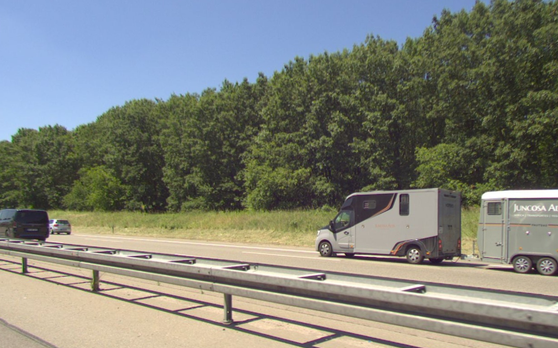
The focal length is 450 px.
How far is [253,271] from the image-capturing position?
1312 cm

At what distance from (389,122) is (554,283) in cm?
3144

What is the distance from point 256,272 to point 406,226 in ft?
22.4

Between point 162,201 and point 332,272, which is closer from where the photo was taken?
point 332,272

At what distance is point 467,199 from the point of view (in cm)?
1538

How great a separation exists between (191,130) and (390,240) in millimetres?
48239

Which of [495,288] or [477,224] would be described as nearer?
[495,288]

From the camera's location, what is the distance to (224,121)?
192 ft

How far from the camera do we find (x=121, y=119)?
7984 centimetres

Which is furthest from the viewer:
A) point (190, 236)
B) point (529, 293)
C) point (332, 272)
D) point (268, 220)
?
point (190, 236)

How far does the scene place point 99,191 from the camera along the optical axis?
75.5 metres

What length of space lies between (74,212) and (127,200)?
13.2m

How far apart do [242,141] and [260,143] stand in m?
4.92

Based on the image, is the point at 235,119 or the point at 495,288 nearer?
the point at 495,288

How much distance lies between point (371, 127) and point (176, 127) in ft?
113

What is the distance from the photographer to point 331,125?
45617 millimetres

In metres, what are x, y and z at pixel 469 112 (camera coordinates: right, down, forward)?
(18.25, -5.71, 43.02)

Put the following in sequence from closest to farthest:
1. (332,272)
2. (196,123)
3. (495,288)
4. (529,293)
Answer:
(529,293) → (495,288) → (332,272) → (196,123)

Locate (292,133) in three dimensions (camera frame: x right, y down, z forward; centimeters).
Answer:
(172, -471, 5457)

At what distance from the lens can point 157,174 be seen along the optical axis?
73.0 meters

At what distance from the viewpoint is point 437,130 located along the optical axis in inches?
1802

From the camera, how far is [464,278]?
40.3ft

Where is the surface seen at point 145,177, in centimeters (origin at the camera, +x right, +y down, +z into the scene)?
(-2102, 60, 7356)
